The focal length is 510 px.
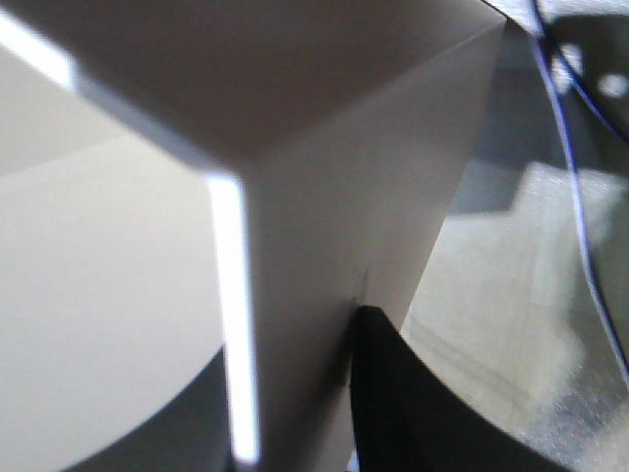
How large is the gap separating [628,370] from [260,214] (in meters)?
0.618

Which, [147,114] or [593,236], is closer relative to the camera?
[147,114]

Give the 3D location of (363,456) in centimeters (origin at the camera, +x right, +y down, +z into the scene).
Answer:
(1.0, 4.6, 10.9)

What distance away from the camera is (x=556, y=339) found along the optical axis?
0.601 m

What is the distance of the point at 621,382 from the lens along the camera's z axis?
1.856ft

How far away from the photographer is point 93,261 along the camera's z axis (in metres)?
0.296

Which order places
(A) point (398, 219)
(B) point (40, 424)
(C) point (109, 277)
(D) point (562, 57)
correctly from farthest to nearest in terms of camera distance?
(D) point (562, 57), (C) point (109, 277), (B) point (40, 424), (A) point (398, 219)

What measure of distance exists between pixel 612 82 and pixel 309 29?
0.470 meters

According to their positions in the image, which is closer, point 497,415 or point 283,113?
point 283,113

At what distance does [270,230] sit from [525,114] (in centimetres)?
53.8

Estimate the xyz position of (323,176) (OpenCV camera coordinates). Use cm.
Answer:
(0.1, -1.0, 8.3)

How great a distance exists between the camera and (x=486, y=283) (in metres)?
0.636

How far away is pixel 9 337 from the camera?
24.2cm

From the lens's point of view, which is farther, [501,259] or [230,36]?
[501,259]

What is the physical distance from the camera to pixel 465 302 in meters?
0.665

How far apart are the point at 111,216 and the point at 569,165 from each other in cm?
44.6

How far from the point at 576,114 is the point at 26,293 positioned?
19.73 inches

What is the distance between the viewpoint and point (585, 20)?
47.3cm

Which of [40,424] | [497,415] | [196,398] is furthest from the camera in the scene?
[497,415]

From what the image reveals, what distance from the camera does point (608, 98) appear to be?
1.605ft

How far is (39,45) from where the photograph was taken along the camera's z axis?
0.063 meters

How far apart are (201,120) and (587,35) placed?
0.523 m

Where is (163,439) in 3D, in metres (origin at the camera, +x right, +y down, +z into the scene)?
(-0.022, 0.030, 0.076)
